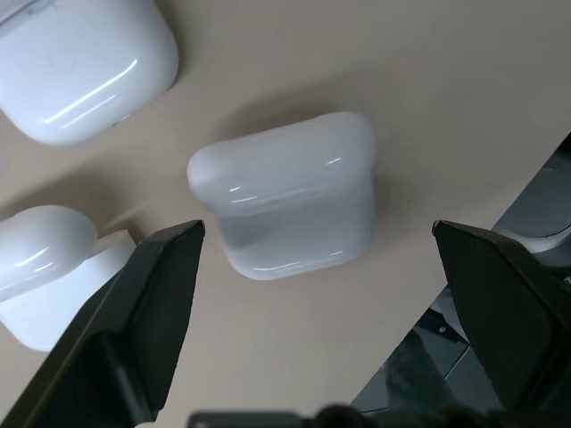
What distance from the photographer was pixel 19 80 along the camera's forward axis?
0.263ft

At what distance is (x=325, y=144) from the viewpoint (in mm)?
91

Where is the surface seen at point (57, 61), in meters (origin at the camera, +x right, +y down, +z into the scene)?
(-0.053, -0.036, 0.081)

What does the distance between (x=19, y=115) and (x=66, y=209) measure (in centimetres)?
2.6

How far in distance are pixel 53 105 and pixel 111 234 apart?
0.049 m

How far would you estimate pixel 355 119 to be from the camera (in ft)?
0.310

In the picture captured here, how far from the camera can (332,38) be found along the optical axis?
0.102m

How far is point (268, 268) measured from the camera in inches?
4.18

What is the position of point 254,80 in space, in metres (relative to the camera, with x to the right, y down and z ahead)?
(-0.009, -0.040, 0.104)

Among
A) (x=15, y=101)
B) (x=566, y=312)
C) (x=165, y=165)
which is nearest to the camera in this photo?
(x=566, y=312)

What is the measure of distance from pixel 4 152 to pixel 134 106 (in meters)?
0.050

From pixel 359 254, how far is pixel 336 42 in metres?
0.064

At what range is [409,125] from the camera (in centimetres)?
11.0

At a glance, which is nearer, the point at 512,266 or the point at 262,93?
the point at 512,266

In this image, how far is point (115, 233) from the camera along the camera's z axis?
118 mm

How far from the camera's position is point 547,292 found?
64 mm

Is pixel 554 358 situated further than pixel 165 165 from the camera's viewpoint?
No

